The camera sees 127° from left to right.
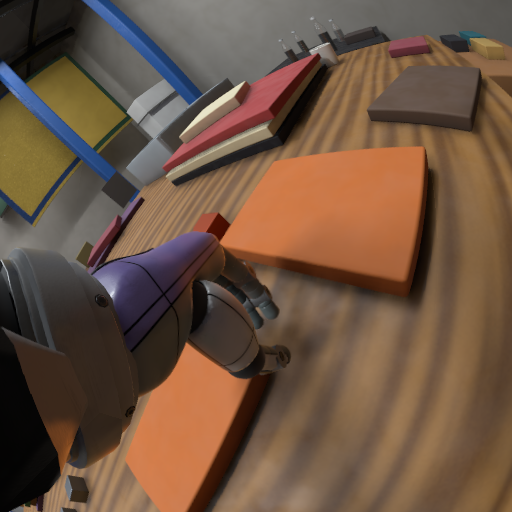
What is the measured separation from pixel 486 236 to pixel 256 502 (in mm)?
289

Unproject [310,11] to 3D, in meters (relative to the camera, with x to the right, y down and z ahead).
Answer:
(0.558, -2.501, 1.363)

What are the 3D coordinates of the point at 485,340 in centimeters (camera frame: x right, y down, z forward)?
(15.6, 5.7, 9.4)

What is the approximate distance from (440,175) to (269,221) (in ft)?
0.658

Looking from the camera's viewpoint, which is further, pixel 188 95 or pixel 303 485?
pixel 188 95

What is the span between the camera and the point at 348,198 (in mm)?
202

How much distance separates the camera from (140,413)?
237 millimetres

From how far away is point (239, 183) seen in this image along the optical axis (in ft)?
1.398

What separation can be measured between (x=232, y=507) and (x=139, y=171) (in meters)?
1.247

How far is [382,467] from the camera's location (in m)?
0.089

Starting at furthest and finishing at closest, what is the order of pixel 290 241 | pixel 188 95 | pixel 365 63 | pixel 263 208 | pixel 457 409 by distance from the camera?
pixel 188 95
pixel 365 63
pixel 263 208
pixel 290 241
pixel 457 409

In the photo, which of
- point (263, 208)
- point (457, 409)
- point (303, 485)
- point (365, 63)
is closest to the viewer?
point (457, 409)

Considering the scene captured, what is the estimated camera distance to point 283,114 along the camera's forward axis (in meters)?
0.427

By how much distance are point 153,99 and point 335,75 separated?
286.4 centimetres

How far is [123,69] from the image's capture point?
2582 mm

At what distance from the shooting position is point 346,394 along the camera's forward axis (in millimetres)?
138

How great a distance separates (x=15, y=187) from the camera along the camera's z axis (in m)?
1.907

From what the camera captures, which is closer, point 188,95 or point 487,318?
point 487,318

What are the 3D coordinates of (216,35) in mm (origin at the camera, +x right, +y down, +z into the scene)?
(-487, -2717, 1901)

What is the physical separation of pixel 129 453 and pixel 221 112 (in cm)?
75.2

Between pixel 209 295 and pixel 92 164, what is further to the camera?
pixel 92 164

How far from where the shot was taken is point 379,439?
10.4cm

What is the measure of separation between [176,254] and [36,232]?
177.28 inches
